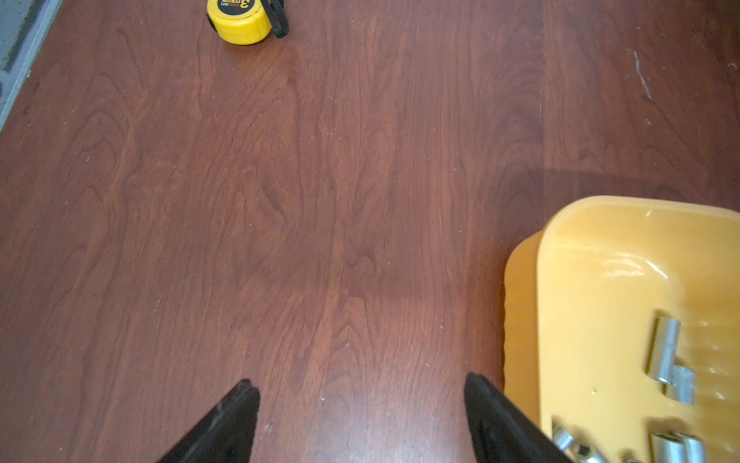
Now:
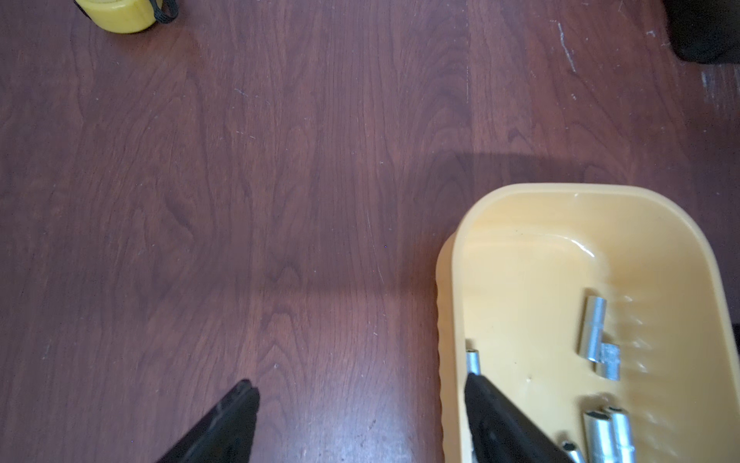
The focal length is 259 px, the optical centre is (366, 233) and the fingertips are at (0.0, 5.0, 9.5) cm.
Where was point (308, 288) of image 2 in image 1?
[381, 277]
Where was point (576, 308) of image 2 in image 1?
[645, 328]
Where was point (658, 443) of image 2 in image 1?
out of view
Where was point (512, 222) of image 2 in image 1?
[588, 235]
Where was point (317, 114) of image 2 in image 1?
[398, 122]
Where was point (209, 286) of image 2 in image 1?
[294, 265]
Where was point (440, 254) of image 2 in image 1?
[510, 259]
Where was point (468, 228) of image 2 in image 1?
[551, 234]
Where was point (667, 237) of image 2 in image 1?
out of view
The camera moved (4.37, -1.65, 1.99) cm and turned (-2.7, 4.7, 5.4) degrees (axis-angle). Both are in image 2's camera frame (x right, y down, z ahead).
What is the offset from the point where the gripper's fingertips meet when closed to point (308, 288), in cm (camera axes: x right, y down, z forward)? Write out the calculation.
Match in image 1: (381, 277)
Lens distortion: small
Corrected for the turn = (381, 277) rotated by (2.7, -4.7, -5.4) degrees = (363, 264)
Parallax in x = 363 - 308 = 55 px
Pixels from centre = 363 - 366 = -3 px
Depth = (focal length × move right - pixels from centre × move ahead) / parallax = (259 × 4.37 - (-3) × 1.99) / 55 = (1131.83 - (-5.97)) / 55 = 1137.8 / 55 = 20.7 cm
Right of the camera ≈ -4.6 cm
Down from the camera ≈ 4.1 cm
Offset = (right, down, depth) - fingertips = (-4.6, 4.1, 20.7) - (0.0, 5.0, 9.5) = (-4.6, -0.9, 11.2) cm
Between the fingers? no
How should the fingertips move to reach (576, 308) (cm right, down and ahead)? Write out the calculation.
Match in image 1: (645, 328)
Lens distortion: small
Corrected for the turn = (645, 328) rotated by (2.7, -4.7, -5.4) degrees = (606, 284)
Parallax in x = 606 - 576 = 30 px
Pixels from centre = 606 - 366 = 240 px
Depth = (focal length × move right - pixels from centre × move ahead) / parallax = (259 × 4.37 - 240 × 1.99) / 30 = (1131.83 - 477.6) / 30 = 654.23 / 30 = 21.8 cm
Right of the camera ≈ 17.8 cm
Down from the camera ≈ 5.9 cm
Offset = (right, down, depth) - fingertips = (17.8, 5.9, 21.8) - (0.0, 5.0, 9.5) = (17.8, 0.9, 12.3) cm
Between the fingers? no
